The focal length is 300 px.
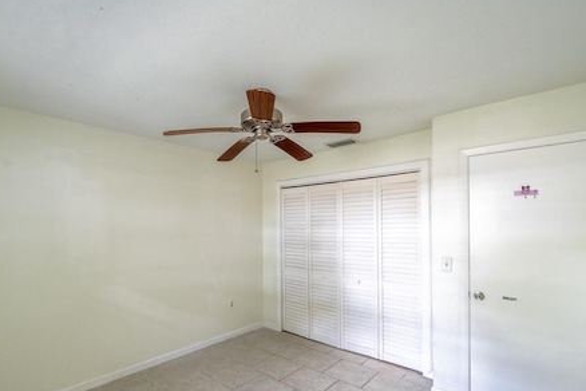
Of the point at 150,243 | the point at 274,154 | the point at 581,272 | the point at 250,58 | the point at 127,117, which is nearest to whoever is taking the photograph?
the point at 250,58

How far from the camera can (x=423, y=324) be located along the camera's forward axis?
9.59ft

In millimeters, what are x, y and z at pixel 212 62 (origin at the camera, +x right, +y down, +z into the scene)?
(-482, -744, 1760)

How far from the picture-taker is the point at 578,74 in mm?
2152

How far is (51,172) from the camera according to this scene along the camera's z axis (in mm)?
2389

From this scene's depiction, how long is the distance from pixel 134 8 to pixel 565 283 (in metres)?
3.04

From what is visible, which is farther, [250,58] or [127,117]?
[127,117]

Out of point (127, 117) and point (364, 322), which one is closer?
point (127, 117)

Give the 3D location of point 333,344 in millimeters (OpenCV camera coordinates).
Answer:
(479, 1869, 3534)

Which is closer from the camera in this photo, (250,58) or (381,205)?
(250,58)

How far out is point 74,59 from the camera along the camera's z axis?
166 cm

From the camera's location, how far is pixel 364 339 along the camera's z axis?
3.31 m

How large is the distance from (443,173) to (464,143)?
268mm

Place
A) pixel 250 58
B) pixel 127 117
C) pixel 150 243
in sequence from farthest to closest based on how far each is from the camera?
pixel 150 243 → pixel 127 117 → pixel 250 58

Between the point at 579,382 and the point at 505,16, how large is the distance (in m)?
2.32

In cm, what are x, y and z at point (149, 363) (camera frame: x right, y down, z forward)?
(-153, 178, 280)

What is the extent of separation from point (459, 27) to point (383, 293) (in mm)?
2500

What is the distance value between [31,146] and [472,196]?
3614 mm

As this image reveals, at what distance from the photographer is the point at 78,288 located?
2.42m

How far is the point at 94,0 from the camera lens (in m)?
1.27

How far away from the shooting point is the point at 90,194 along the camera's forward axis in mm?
2604

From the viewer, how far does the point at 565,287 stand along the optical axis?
2170mm

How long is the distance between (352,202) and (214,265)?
1866 millimetres
